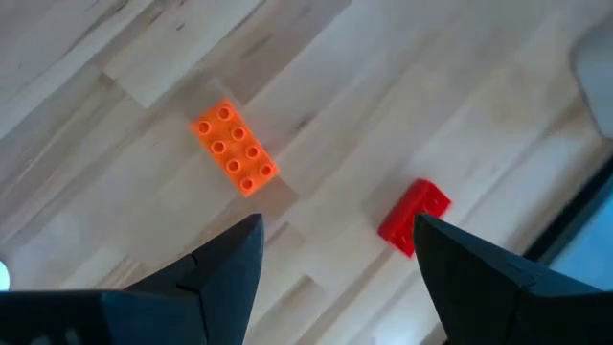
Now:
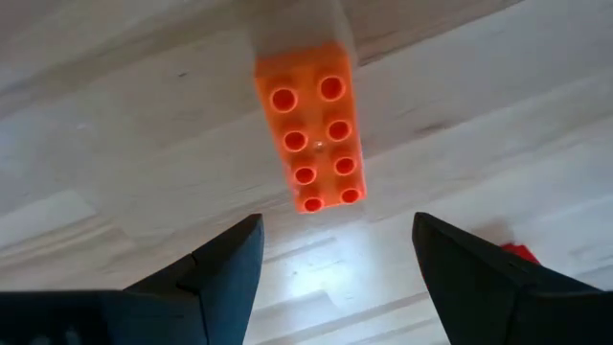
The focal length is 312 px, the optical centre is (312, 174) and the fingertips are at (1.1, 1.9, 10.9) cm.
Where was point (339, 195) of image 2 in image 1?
[260, 172]
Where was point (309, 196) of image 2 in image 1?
[243, 179]
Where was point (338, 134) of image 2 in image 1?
[240, 136]
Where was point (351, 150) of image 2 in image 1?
[253, 143]
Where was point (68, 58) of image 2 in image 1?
[94, 159]
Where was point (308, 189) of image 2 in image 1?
[241, 175]
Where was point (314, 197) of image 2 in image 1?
[246, 178]
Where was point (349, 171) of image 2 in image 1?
[257, 155]
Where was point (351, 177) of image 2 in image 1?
[262, 159]
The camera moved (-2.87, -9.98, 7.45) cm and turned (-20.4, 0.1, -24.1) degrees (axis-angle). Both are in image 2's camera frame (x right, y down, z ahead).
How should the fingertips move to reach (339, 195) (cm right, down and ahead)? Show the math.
Same point in image 1: (260, 172)
Lens distortion: small
Corrected for the turn = (260, 172) rotated by (20.4, -0.1, 24.1) degrees = (286, 35)
Disparity in y = 35 - 195 = -160 px
Pixels from centre = 35 - 174 = -139 px
Depth = (focal length * move down - pixels from centre * move ahead) / disparity = (312 * (-9.98) - (-139) * 7.45) / (-160) = (-3113.76 - (-1035.55)) / (-160) = -2078.21 / (-160) = 13.0 cm
Right of the camera = (x - centre x) * depth / focal length = (339 - 312) * 13.0 / 312 = 1.1 cm
Down from the camera = (y - centre y) * depth / focal length = (195 - 174) * 13.0 / 312 = 0.9 cm
From the fingertips = (right, down, depth) - fingertips = (1.1, 0.9, 13.0) - (1.1, 1.9, 10.9) = (0.0, -1.0, 2.1) cm
Between the fingers? no
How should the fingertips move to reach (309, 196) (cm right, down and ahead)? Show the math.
Same point in image 1: (243, 179)
Lens distortion: small
Corrected for the turn = (243, 179) rotated by (20.4, -0.1, 24.1) degrees = (266, 35)
Disparity in y = 35 - 196 = -161 px
Pixels from centre = 35 - 174 = -139 px
Depth = (focal length * move down - pixels from centre * move ahead) / disparity = (312 * (-9.98) - (-139) * 7.45) / (-161) = (-3113.76 - (-1035.55)) / (-161) = -2078.21 / (-161) = 12.9 cm
Right of the camera = (x - centre x) * depth / focal length = (309 - 312) * 12.9 / 312 = -0.1 cm
Down from the camera = (y - centre y) * depth / focal length = (196 - 174) * 12.9 / 312 = 0.9 cm
From the fingertips = (right, down, depth) - fingertips = (-0.1, 0.9, 12.9) - (1.1, 1.9, 10.9) = (-1.2, -1.0, 2.0) cm
Between the fingers? no
